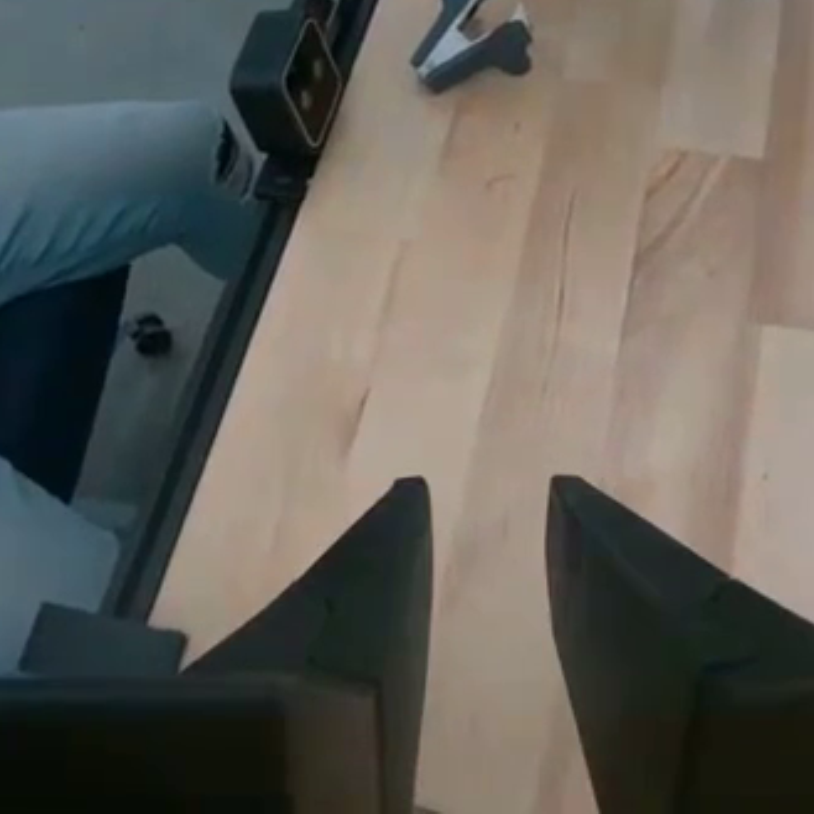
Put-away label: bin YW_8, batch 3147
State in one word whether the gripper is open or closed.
Open
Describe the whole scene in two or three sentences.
A pair of dark gripper fingers reaches over a light wooden tabletop made of joined planks. A small dark and silver clip-like object lies near the top edge of the view. On the left, a black rail with a boxy black device runs along the table's edge, and someone in light blue jeans is beside it.
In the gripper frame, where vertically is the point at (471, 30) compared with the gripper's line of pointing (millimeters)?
74 up
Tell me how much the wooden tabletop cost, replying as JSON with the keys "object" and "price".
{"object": "wooden tabletop", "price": "cannot tell from the photo"}
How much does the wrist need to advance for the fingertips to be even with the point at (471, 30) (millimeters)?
310
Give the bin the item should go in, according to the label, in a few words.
Bin YW_8
